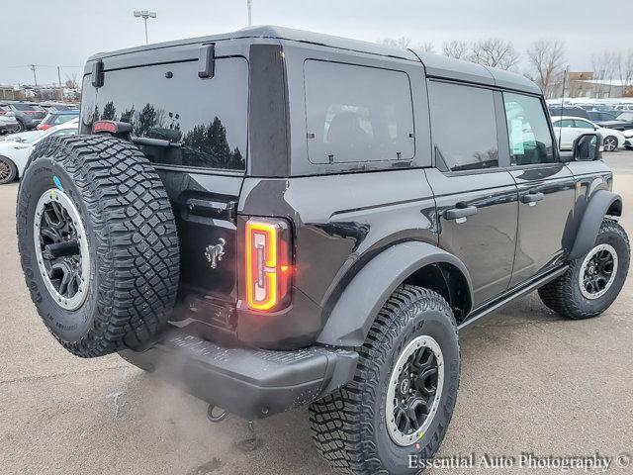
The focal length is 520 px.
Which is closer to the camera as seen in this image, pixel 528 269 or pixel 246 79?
pixel 246 79

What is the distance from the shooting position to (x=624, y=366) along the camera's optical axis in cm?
355

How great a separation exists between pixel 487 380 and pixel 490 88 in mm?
1854

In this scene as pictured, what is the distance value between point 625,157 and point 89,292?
20939 millimetres

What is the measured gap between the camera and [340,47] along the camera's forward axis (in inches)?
89.9

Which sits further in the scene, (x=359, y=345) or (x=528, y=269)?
(x=528, y=269)

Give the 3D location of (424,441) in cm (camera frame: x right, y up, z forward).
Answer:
(52, -98, 253)

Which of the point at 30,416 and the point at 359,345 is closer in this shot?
the point at 359,345

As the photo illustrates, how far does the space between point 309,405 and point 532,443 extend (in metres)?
1.29

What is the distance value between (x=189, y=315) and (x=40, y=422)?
1392 mm

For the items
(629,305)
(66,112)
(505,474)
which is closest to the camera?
(505,474)

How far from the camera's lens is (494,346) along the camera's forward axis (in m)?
3.91

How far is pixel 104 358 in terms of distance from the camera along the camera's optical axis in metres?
3.71

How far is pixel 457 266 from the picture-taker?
2.66 metres

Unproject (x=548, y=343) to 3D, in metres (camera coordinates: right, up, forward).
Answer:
(1.75, -0.80, 3.94)

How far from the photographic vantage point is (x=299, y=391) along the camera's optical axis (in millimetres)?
1968

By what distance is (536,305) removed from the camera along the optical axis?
4.83 m

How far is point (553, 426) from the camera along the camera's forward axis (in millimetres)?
2887

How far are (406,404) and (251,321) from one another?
0.93 meters

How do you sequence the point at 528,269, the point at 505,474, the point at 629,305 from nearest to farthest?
the point at 505,474 → the point at 528,269 → the point at 629,305

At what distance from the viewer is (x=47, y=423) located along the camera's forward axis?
2928 mm

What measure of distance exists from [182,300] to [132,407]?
1.21 m

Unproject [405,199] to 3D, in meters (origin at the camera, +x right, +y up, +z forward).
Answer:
(0.41, 0.18, 2.42)
